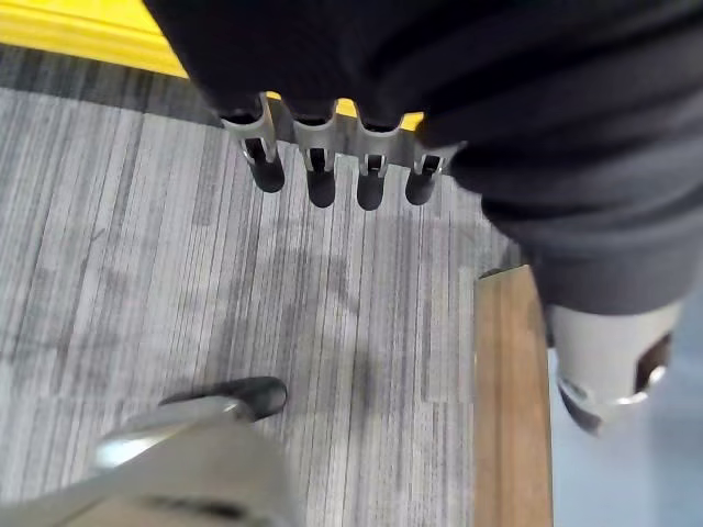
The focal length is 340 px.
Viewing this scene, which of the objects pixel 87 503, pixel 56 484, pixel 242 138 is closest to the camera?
pixel 242 138

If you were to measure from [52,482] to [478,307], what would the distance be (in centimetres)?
72.8

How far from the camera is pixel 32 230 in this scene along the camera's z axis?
52.4cm

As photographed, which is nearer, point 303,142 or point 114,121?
point 303,142

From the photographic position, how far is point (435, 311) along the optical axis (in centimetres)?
65.1

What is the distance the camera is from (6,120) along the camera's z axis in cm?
53.4

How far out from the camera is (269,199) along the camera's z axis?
61.7cm

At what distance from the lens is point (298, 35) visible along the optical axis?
0.062 metres

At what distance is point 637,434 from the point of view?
361mm

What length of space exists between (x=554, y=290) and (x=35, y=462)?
0.690 metres

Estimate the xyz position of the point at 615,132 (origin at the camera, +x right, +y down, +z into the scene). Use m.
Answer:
(0.036, -0.022, 0.049)

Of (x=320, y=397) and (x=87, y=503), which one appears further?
(x=320, y=397)

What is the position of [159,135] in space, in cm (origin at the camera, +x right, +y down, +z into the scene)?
(-33.9, -25.3, 58.6)

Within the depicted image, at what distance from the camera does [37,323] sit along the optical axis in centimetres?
50.8

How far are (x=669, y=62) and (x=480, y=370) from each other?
660mm

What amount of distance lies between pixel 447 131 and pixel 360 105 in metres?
0.022

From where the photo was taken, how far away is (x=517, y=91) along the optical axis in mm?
53

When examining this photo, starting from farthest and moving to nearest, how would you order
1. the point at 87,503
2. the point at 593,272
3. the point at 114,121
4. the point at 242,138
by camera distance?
the point at 114,121
the point at 87,503
the point at 242,138
the point at 593,272

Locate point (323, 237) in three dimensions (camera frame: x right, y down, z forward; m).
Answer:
(-0.066, -0.086, 0.631)

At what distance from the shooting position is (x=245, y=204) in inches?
23.93

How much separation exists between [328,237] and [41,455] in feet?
1.753

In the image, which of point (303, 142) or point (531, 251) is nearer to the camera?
point (531, 251)

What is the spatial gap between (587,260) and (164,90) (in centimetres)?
73.6
